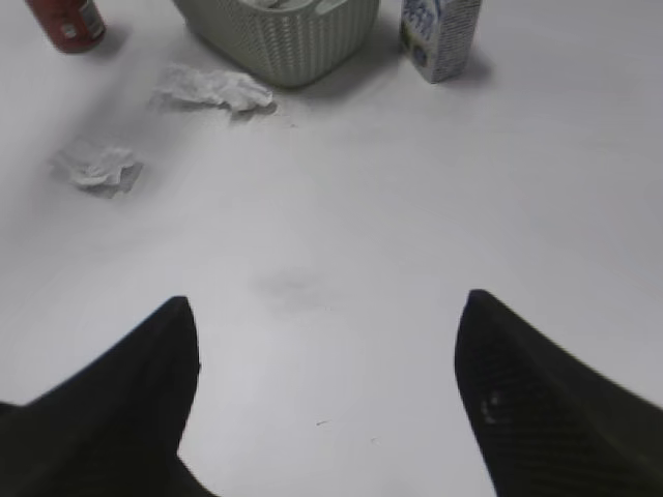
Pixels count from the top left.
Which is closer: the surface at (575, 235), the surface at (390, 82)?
The surface at (575, 235)
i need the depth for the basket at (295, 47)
41.0 cm
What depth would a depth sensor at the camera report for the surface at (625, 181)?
39.4 cm
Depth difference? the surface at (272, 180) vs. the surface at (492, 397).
30.8 cm
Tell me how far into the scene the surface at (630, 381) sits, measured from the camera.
31.6 cm
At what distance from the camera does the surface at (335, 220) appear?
38.7 cm
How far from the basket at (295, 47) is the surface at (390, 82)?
9.8 cm
